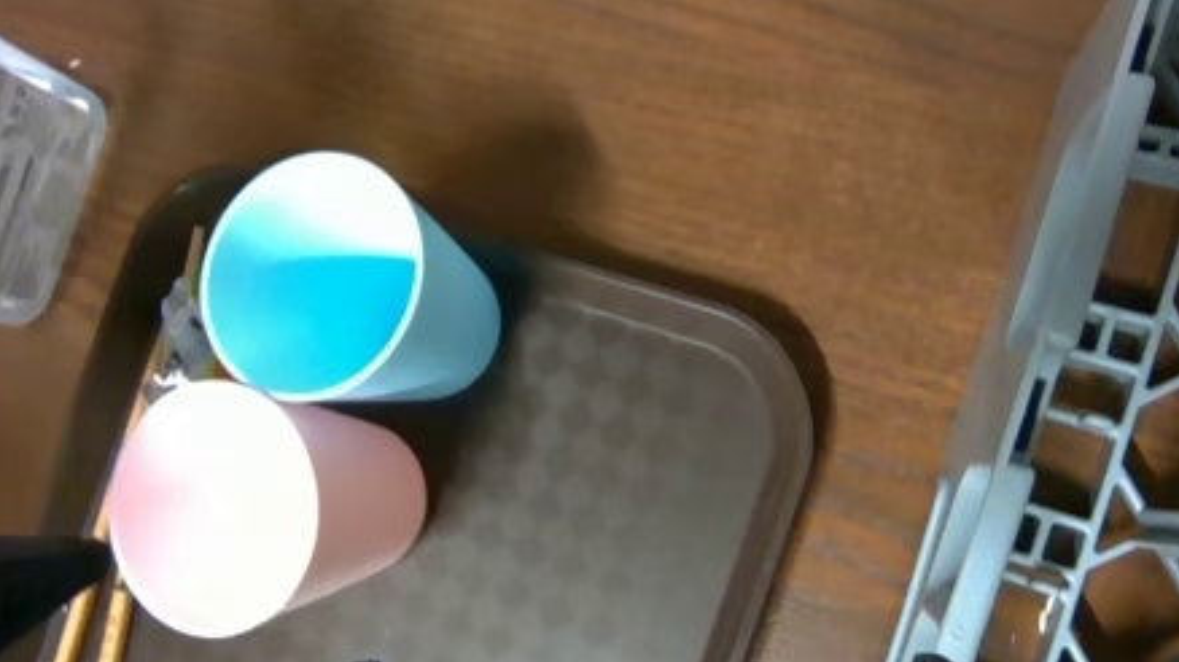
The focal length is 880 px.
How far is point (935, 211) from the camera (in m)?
0.306
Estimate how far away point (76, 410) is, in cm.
37.4
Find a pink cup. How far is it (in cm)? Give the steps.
Position in the image: (267, 493)
Opposite edges: (208, 381), (307, 602)
Size in the image = √((307 - 208)² + (602 - 381)²) = 242 px
Actual size ≈ 7.4 cm
Distance from the camera = focal length × actual size / size in the image = 880 × 7.4 / 242 = 26.9 cm
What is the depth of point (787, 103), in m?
0.323
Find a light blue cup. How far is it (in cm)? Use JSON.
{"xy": [351, 300], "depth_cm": 31.8}
